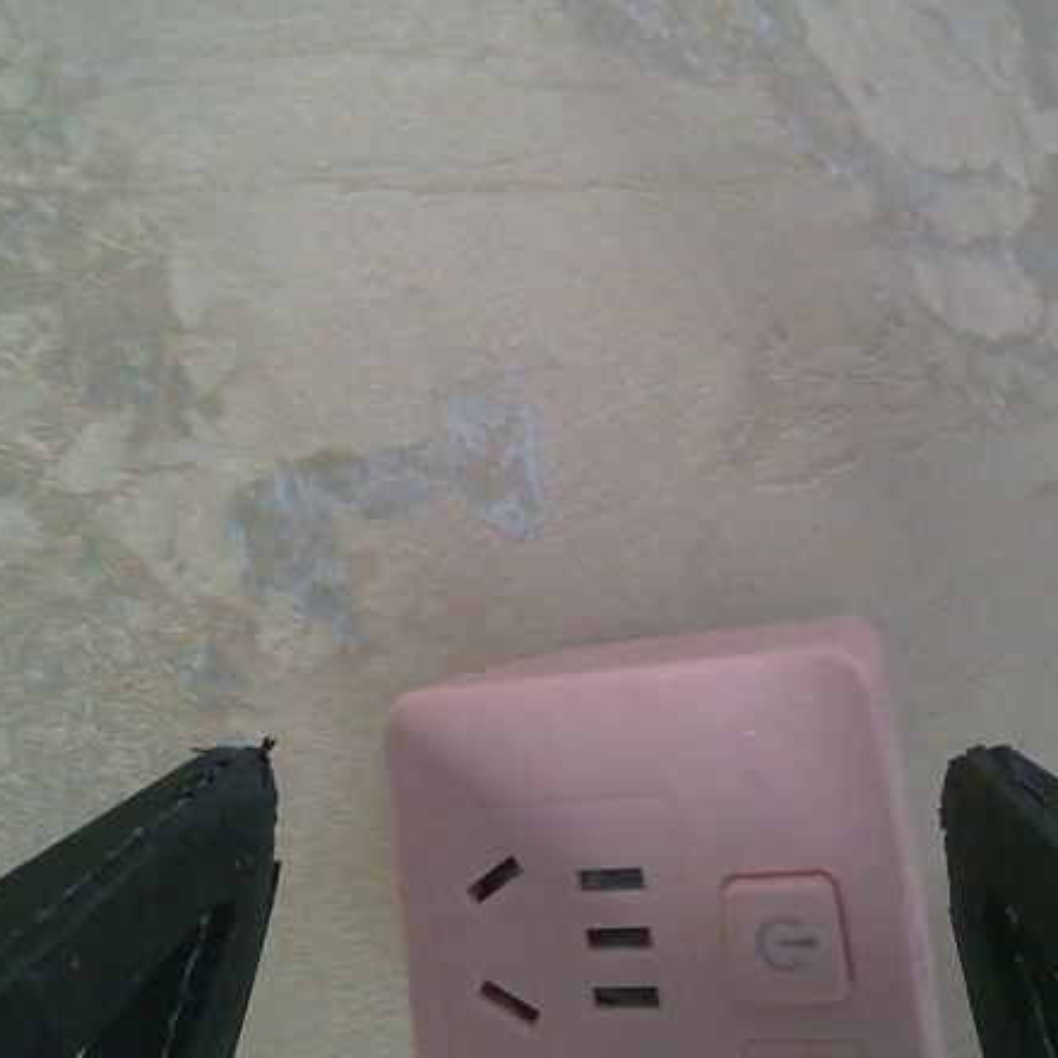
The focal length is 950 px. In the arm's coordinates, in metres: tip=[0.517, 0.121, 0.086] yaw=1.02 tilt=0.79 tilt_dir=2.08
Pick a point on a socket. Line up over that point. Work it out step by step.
Socket: at (650, 866)
Spot straight below the gripper: (585, 797)
Error right in the picture ≈ 0.007 m
Error up in the picture ≈ -0.007 m
Picture right, in the arm's axes = (cos(yaw), sin(yaw)) = (cos(1.02), sin(1.02)) = (0.523, 0.852)
Picture up, in the arm's axes = (-sin(yaw), cos(yaw)) = (-0.852, 0.523)
Move = error right * picture right + error up * picture up = 0.007 * (0.523, 0.852) + (-0.007) * (-0.852, 0.523) = (0.010, 0.002) m
New position = tip + move = (0.517, 0.121) + (0.010, 0.002) = (0.527, 0.123) m
Length of the move = sqrt(0.010^2 + 0.002^2) = 0.010 m
Lined up already (within 0.02 m)? 0.010 < 0.02, so yes
